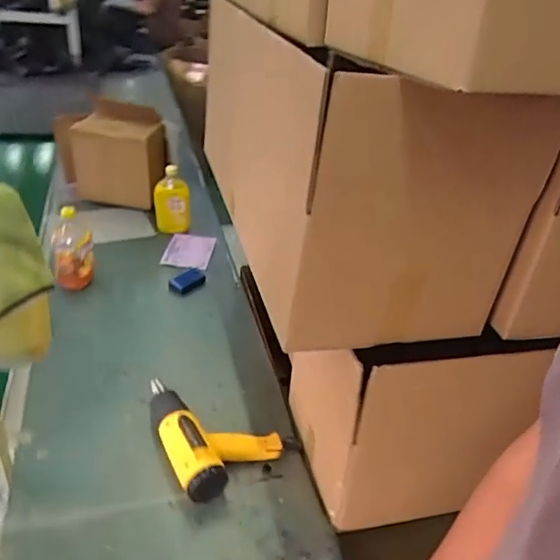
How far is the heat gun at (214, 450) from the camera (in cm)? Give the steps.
Edges: (151, 382), (297, 448)
True size ~ 29.6 cm
Size in the image = sqrt((297 - 151)**2 + (448 - 382)**2) = 160 px
Focal length ~ 530 px
Depth = focal length * true size / size in the image = 530 * 29.6 / 160 = 98.0 cm
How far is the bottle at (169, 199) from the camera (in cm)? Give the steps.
Edges: (171, 164), (172, 234)
True size ~ 21.2 cm
Size in the image = sqrt((172 - 171)**2 + (234 - 164)**2) = 70 px
Depth = focal length * true size / size in the image = 530 * 21.2 / 70 = 160.5 cm
